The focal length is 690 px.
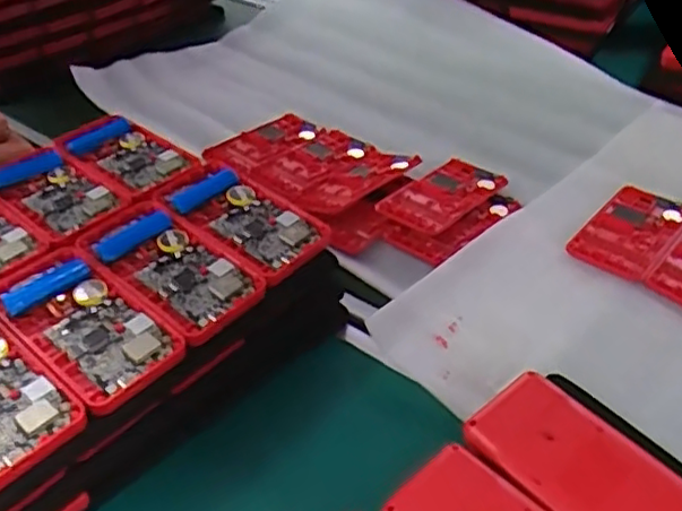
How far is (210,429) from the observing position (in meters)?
0.425

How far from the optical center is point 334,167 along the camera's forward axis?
635mm

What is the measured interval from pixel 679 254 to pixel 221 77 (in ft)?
2.029

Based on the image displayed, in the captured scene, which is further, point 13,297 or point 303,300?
point 303,300

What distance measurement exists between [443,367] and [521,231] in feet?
0.479

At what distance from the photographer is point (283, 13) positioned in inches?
35.52

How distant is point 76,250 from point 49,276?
2.7 cm

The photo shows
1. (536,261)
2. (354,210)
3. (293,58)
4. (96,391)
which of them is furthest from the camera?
(293,58)

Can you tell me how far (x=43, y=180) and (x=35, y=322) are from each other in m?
0.145

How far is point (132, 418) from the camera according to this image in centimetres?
38.4

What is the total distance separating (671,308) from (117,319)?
37.1 centimetres

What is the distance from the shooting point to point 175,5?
940mm

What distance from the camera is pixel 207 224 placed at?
18.59 inches

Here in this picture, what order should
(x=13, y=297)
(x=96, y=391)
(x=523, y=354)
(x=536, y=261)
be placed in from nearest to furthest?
(x=96, y=391), (x=13, y=297), (x=523, y=354), (x=536, y=261)

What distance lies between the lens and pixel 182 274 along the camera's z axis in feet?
1.435

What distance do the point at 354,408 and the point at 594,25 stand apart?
593 millimetres

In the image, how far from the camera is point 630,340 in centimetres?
45.2

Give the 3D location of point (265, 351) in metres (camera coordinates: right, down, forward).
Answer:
(-0.049, 0.061, 0.446)

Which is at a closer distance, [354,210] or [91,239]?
[91,239]

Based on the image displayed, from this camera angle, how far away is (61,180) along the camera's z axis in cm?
50.9

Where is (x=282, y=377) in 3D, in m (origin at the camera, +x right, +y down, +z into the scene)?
(-0.038, 0.080, 0.455)

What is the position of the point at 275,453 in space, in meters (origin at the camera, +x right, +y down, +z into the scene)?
(-0.040, 0.121, 0.424)
